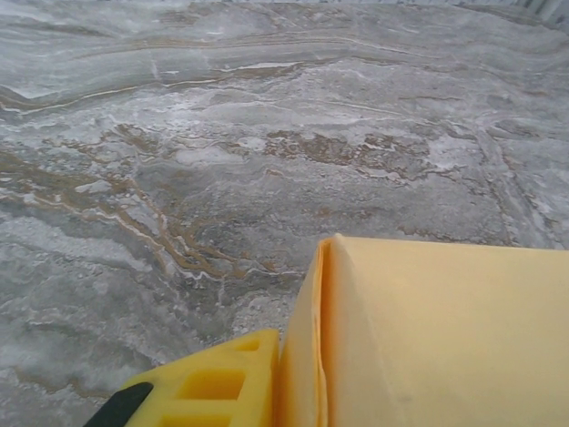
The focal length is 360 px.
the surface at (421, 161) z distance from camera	0.247 meters
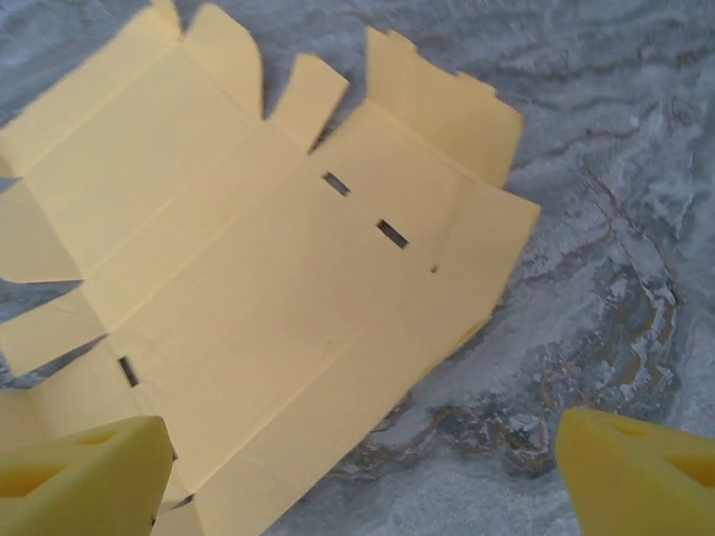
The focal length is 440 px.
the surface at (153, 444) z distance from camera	0.088 meters
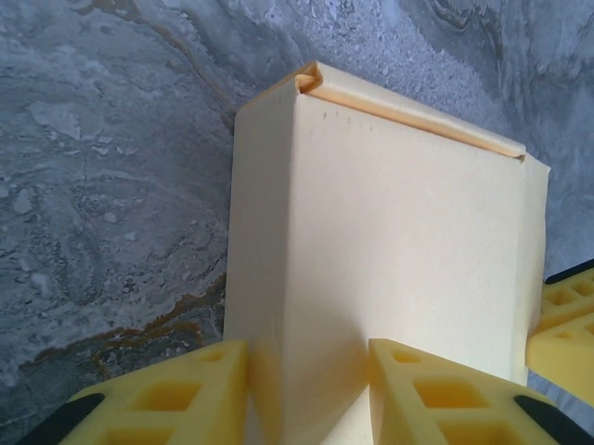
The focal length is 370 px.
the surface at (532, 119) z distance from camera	0.245 meters
